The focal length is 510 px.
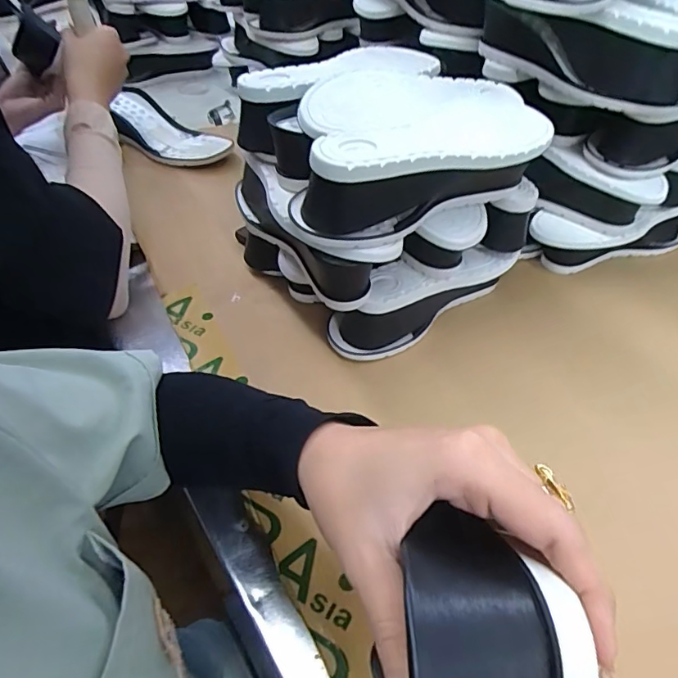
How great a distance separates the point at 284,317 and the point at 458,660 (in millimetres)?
437

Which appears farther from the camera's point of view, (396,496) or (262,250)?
(262,250)

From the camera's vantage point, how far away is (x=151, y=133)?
30.93 inches

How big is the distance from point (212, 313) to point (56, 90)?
1.534 ft

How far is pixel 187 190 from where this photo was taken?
72.9 centimetres

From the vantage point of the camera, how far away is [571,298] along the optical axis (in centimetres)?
61.4

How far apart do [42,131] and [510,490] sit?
0.97 m

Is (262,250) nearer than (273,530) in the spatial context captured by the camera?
No

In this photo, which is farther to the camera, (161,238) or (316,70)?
(161,238)

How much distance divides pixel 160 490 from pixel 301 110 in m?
0.33

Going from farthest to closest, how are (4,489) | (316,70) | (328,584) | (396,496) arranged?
(316,70)
(328,584)
(4,489)
(396,496)

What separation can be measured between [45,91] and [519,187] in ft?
2.27

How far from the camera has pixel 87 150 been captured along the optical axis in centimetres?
57.2

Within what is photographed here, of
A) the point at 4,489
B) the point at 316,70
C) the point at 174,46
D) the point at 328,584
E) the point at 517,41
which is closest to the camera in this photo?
the point at 4,489

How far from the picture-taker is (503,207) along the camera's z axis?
1.643 ft

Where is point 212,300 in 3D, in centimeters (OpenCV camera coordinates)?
(-14.4, -4.4, 57.8)

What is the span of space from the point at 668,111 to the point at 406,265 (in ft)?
0.96

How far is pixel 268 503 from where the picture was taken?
409 millimetres

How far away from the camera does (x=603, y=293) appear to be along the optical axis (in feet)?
2.04

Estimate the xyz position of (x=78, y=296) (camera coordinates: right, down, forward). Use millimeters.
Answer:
(-278, -45, 541)

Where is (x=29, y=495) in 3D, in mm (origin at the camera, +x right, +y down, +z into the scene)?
(-155, 78, 253)

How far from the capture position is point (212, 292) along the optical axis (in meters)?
0.59

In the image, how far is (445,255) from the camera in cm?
49.1
